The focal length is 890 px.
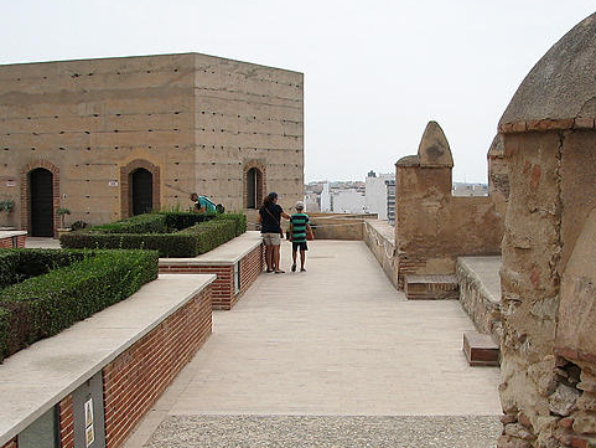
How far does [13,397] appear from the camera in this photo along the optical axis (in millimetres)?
5363

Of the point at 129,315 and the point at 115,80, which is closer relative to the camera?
the point at 129,315

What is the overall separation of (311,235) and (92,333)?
74.1ft

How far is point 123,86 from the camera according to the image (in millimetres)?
29873

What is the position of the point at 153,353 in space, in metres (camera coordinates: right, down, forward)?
(-1.41, 1.26, 8.62)

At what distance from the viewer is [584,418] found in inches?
160

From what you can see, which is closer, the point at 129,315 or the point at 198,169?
the point at 129,315

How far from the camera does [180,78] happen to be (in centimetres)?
2935

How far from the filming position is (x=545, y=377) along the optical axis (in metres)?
4.33

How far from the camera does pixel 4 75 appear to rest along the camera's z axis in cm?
3084

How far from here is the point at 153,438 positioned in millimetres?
7550

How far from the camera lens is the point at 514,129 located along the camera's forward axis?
4.52 metres

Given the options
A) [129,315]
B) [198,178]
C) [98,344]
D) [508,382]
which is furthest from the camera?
[198,178]

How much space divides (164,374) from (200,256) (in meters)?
6.16

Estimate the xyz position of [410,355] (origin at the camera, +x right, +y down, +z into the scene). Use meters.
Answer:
(1.38, 1.61, 10.86)

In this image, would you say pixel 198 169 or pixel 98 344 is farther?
pixel 198 169

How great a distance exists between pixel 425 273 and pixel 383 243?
4.08 m

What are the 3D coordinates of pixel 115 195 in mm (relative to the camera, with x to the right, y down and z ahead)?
(-6130, -950, 30077)

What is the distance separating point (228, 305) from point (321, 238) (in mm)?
16777

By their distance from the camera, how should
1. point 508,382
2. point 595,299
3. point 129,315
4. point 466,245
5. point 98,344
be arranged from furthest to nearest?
point 466,245 → point 129,315 → point 98,344 → point 508,382 → point 595,299

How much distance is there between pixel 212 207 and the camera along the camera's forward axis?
79.2 ft

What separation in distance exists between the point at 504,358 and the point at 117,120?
26.5m

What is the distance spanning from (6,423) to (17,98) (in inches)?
1089
